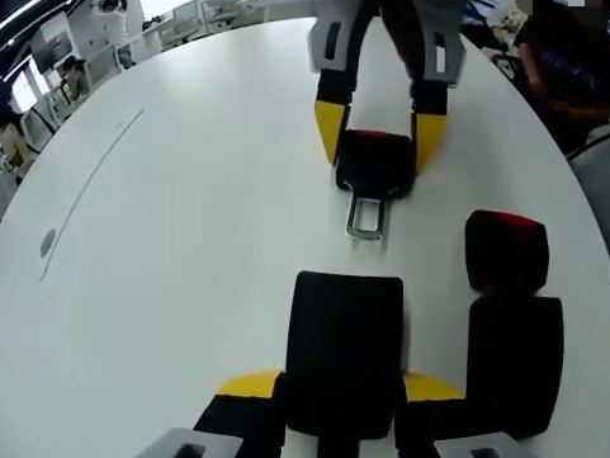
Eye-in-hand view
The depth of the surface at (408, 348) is 12.6 cm.
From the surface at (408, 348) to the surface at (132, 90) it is 62.4 cm.
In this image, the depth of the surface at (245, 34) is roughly 48.9 cm.
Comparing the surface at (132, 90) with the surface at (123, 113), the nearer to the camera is the surface at (123, 113).
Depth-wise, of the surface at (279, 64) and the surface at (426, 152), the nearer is the surface at (426, 152).
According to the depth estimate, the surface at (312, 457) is 10.1 cm from the camera.
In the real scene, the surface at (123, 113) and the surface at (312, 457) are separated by 51.2 cm, point to point.
